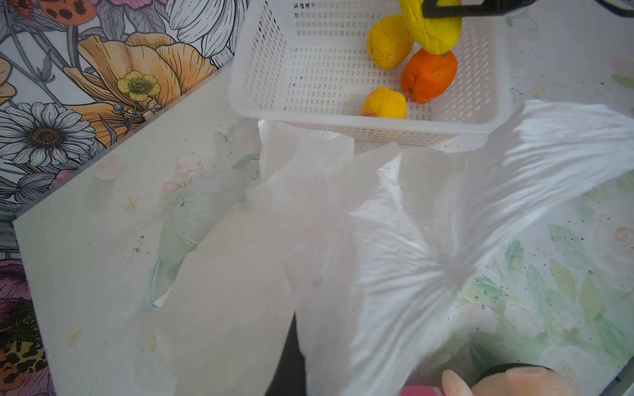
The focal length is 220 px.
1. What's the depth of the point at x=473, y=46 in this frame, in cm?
31.6 cm
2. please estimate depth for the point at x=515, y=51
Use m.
0.395 m
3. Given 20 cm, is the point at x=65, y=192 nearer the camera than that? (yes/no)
no
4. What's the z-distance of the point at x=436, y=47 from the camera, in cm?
29.0 cm
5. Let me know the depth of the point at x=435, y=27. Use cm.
27.6 cm
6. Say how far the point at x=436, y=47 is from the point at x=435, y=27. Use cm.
2.2 cm
